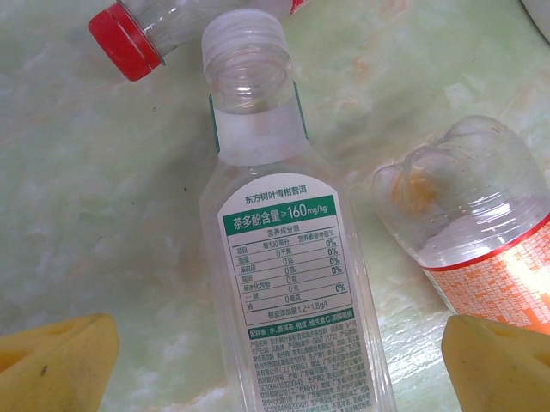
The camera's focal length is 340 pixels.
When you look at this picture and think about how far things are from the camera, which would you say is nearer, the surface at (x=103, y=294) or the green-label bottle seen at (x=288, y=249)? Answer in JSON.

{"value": "green-label bottle seen at (x=288, y=249)"}

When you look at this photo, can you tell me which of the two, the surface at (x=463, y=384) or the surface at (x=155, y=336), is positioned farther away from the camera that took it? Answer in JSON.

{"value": "surface at (x=155, y=336)"}

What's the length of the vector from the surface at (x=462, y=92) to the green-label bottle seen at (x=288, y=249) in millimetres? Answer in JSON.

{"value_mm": 147}

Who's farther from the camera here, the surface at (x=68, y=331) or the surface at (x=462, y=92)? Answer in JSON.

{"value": "surface at (x=462, y=92)"}

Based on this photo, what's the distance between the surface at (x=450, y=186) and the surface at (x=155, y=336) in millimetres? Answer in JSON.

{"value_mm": 155}

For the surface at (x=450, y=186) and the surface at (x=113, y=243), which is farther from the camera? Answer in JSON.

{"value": "surface at (x=113, y=243)"}

